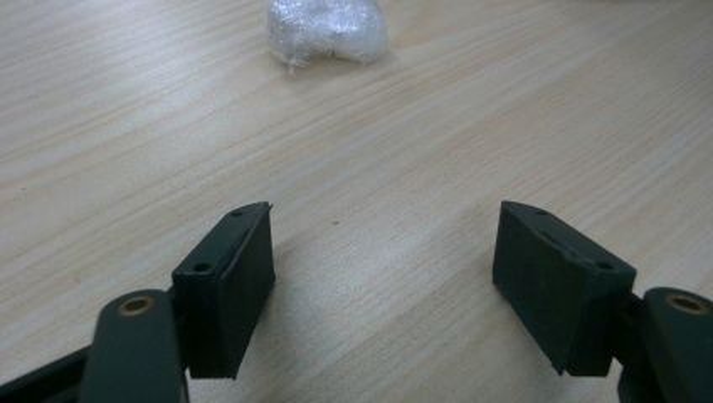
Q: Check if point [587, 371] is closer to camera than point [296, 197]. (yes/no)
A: Yes.
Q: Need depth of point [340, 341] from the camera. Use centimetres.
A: Approximately 9.7 cm.
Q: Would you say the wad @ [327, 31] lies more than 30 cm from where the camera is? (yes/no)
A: No.
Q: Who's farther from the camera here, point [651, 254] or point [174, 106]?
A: Point [174, 106].
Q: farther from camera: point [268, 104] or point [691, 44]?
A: Point [691, 44].
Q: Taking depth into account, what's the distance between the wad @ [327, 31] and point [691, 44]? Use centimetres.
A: Approximately 16.3 cm.
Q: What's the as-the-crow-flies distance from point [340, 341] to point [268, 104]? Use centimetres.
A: Approximately 9.1 cm.
